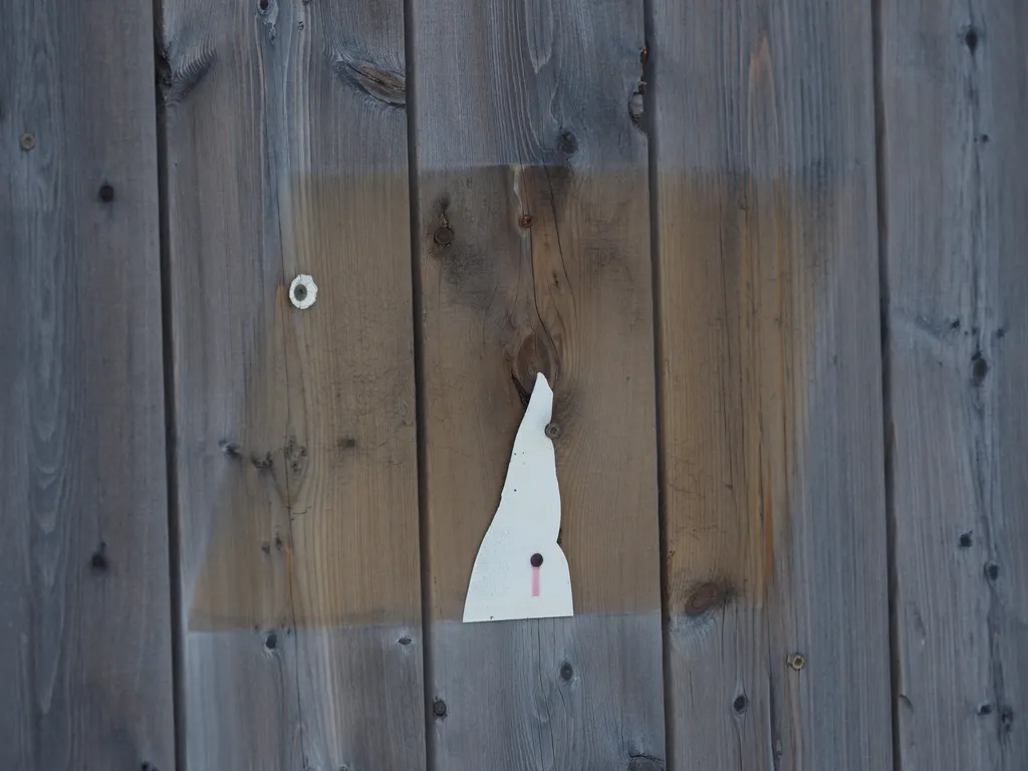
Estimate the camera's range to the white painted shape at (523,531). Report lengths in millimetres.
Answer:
About 870 millimetres.
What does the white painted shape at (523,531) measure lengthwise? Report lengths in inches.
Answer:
About 5.6 inches.
